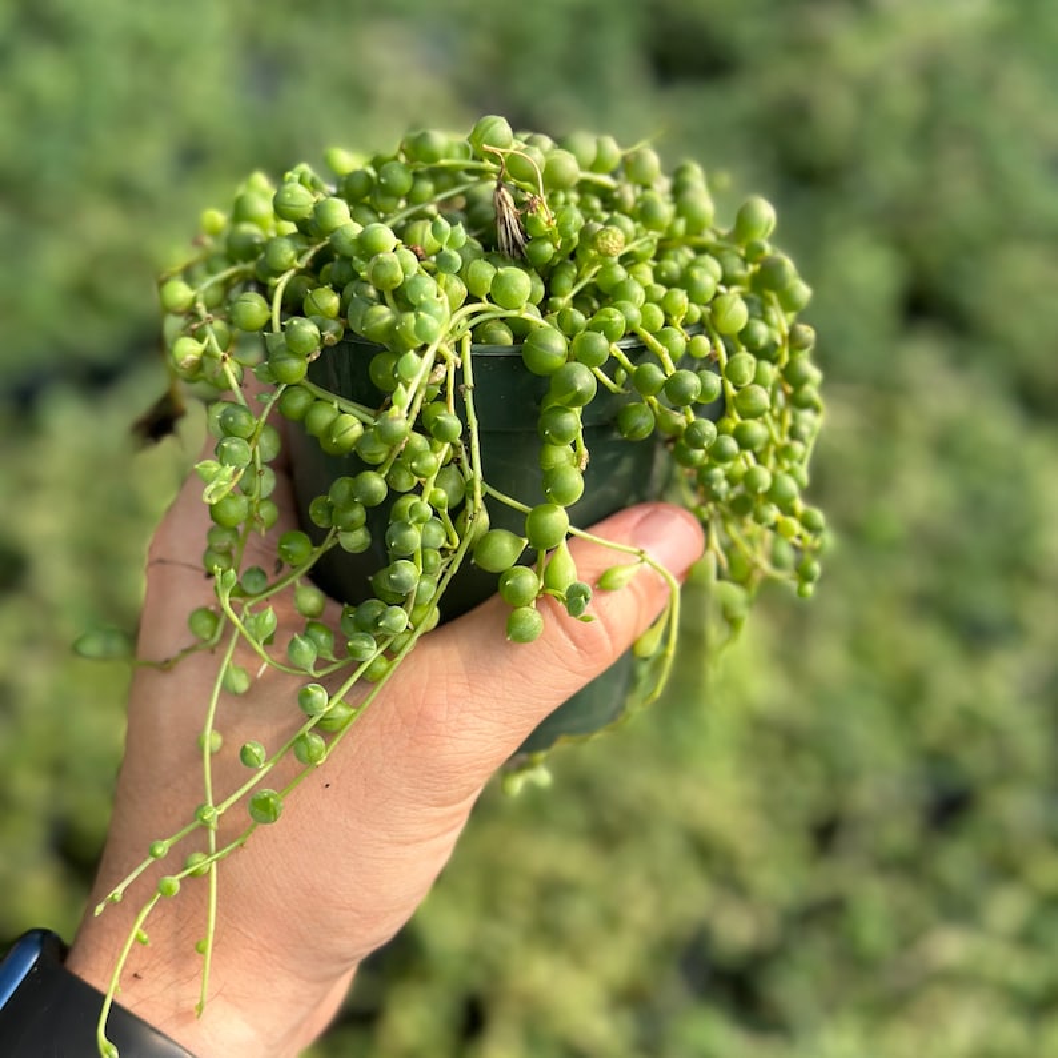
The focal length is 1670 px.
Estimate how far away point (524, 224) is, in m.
0.359
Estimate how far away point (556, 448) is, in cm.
34.5
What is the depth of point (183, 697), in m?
0.403
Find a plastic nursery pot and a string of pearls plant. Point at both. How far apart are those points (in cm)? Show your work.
Plastic nursery pot: at (505, 475), depth ~ 36.7 cm
String of pearls plant: at (417, 449), depth ~ 33.7 cm
Offset across the image ~ 1.8 cm
Depth offset = 36.7 - 33.7 = 3.0 cm
Straight-line distance = sqrt(offset across the image**2 + depth offset**2) = sqrt(1.8**2 + 3.0**2) = 3.5 cm
